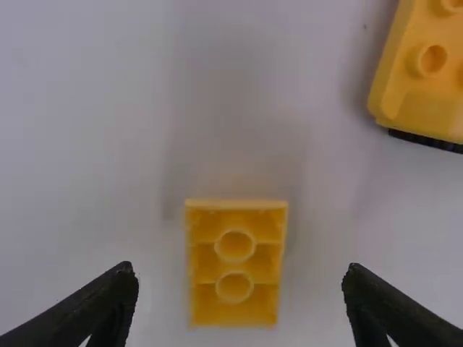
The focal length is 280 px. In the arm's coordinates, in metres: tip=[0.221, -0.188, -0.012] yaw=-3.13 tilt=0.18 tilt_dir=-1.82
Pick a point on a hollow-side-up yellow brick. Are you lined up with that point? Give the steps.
Hollow-side-up yellow brick: pixel (236, 280)
Spot straight below the gripper: (239, 278)
Gap right in the picture ≈ 0.000 m
Gap up in the picture ≈ -0.002 m
Picture right, in the arm's axes = (cos(yaw), sin(yaw)) = (cos(-3.13), sin(-3.13)) = (-1.000, -0.012)
Picture up, in the arm's axes = (-sin(yaw), cos(yaw)) = (0.012, -1.000)
Move = gap right * picture right + gap up * picture up = 0.000 * (-1.000, -0.012) + (-0.002) * (0.012, -1.000) = (0.000, 0.002) m
New position = tip + move = (0.221, -0.188) + (0.000, 0.002) = (0.221, -0.186) m
Distance to move = sqrt(0.000^2 + 0.002^2) = 0.002 m
Lined up (within 0.02 m)? 0.002 < 0.02, so yes
